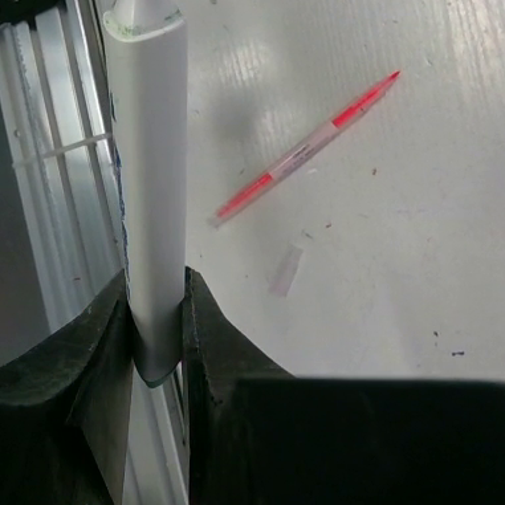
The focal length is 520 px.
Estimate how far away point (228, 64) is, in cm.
33.9
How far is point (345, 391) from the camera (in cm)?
3.4
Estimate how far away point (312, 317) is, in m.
0.332
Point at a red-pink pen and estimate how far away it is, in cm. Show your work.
Location: (328, 133)
Endpoints: (213, 225), (399, 73)
Size in pixels = √((399 - 213)² + (225 - 73)²) = 240 px
Real size ≈ 14.6 cm
Distance from the camera = focal length × real size / size in pixels = 520 × 14.6 / 240 = 31.6 cm
